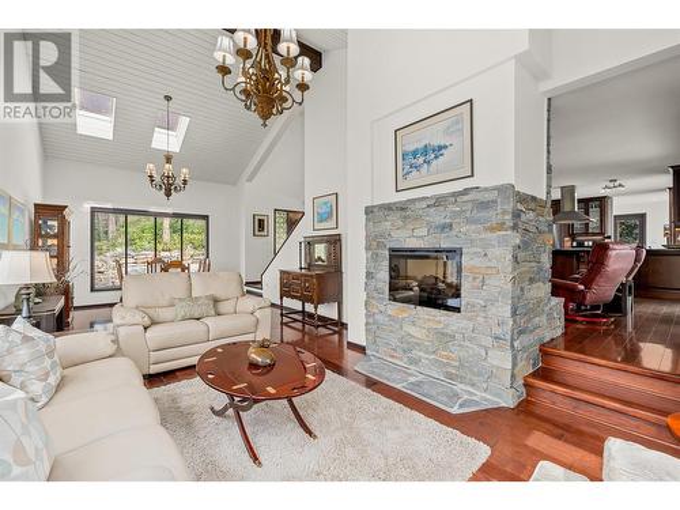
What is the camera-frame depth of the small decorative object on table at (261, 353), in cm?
208.2
